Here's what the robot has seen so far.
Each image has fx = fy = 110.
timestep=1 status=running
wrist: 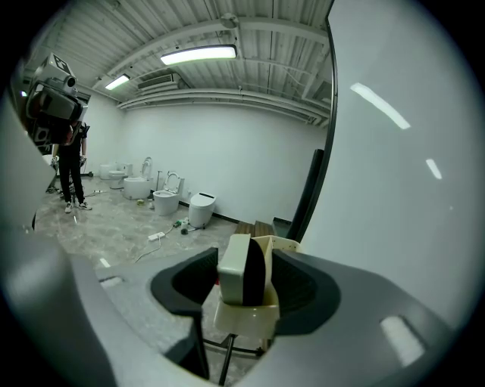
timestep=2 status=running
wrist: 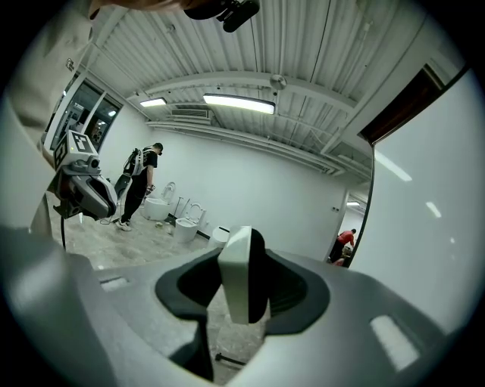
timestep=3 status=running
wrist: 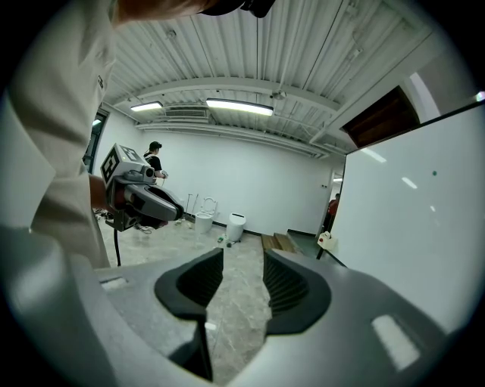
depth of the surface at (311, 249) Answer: 208 centimetres
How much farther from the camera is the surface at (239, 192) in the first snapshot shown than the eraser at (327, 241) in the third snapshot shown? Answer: 166 centimetres
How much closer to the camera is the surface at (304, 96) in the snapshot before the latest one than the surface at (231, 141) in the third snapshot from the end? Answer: 101 centimetres
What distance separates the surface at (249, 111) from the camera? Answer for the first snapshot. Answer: 215 centimetres
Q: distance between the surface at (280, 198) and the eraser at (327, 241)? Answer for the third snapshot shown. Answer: 230 centimetres
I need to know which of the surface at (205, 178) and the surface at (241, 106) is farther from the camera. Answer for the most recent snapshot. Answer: The surface at (205, 178)
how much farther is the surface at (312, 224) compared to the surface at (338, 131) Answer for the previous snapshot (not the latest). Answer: 107 centimetres
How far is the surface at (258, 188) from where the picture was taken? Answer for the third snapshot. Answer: 303 centimetres
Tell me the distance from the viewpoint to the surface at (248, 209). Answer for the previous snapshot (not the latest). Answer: 257 centimetres
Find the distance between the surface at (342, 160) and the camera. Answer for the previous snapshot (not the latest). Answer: 177 centimetres
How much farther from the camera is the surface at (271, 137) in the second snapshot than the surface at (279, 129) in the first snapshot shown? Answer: 48 centimetres
